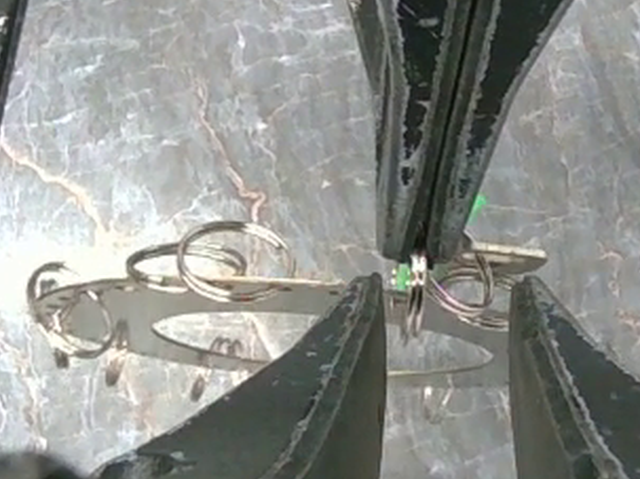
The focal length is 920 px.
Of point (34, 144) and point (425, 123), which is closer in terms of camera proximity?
point (425, 123)

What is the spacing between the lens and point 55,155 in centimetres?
40.7

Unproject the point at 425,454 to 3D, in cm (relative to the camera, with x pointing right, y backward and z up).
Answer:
(4.4, -37.3, -8.7)

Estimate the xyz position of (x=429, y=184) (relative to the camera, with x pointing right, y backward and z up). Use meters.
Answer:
(0.018, -0.148, 0.009)

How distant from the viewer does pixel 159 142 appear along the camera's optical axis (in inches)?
16.17

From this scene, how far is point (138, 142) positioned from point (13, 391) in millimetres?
113

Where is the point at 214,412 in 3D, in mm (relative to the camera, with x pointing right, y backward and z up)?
(-10, -95, -17)

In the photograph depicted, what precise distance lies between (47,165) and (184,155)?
2.21 inches

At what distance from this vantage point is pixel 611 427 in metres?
0.083

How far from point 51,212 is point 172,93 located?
2.85 inches

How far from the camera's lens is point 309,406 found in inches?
3.66

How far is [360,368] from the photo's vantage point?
0.358 ft

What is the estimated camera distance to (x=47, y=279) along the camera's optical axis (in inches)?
15.36

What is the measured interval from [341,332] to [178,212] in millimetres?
291

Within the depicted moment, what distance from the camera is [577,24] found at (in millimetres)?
439

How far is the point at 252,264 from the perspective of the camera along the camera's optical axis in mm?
395

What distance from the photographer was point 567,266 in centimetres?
40.0

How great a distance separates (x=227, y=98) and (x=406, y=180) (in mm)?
282

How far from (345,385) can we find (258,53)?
34.4cm
